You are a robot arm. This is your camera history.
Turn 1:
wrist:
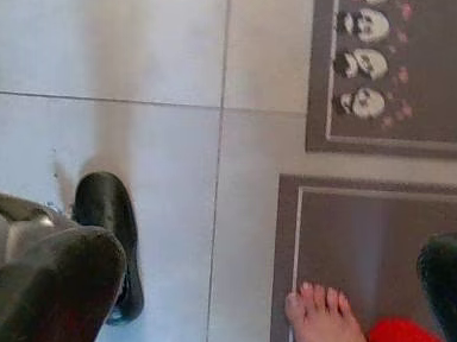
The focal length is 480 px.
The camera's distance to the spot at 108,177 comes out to 61.4 centimetres.
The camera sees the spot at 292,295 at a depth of 62.6 centimetres.
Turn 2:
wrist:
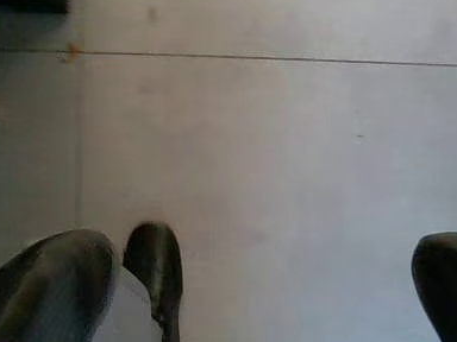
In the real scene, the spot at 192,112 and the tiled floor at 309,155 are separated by 16.5 centimetres, point to point.
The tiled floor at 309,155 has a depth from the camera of 64.1 centimetres.
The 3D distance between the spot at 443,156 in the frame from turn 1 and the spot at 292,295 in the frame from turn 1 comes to 27.7 centimetres.
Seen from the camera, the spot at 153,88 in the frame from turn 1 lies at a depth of 63.8 centimetres.
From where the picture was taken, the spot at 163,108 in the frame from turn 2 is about 63.1 centimetres away.
